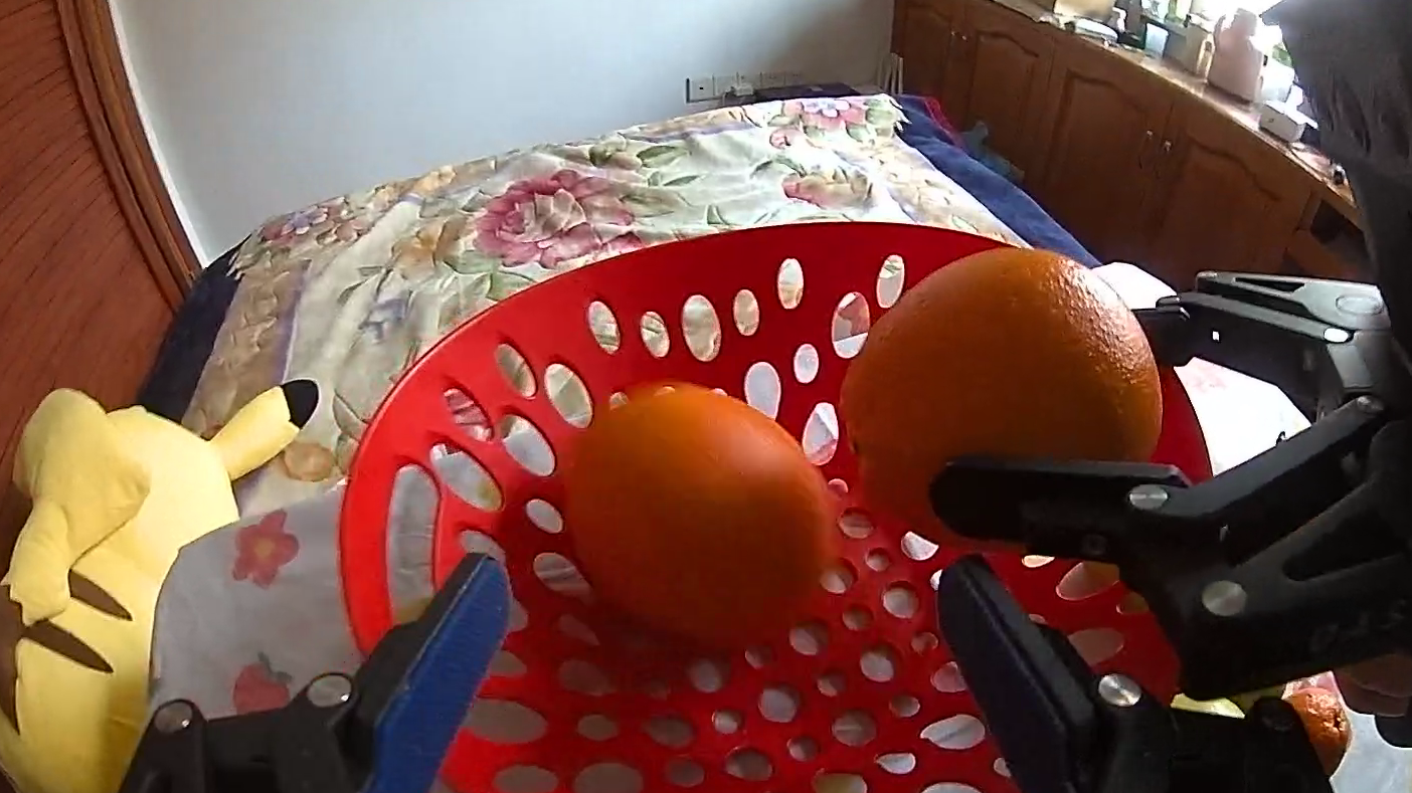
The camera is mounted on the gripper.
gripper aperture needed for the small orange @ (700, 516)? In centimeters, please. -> Approximately 8.2 centimeters.
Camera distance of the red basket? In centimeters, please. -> That's 14.4 centimeters.
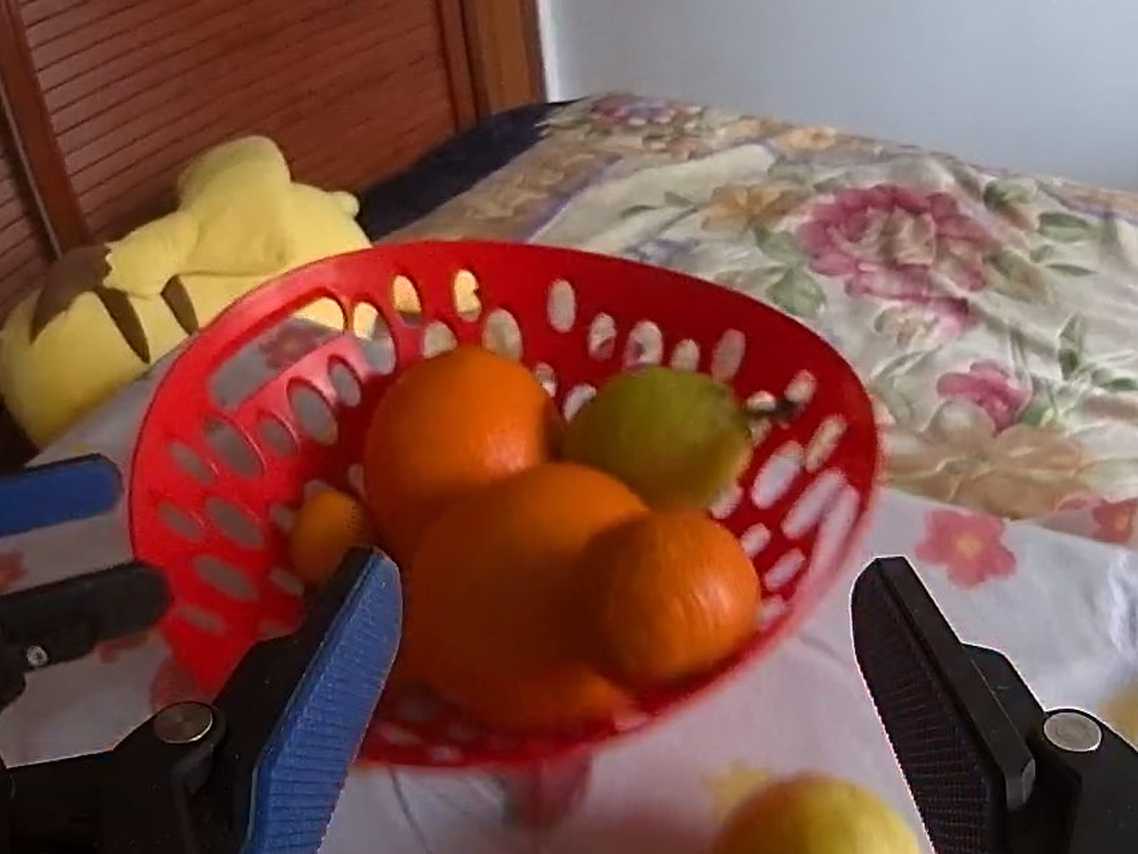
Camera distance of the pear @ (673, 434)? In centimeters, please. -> That's 26.6 centimeters.
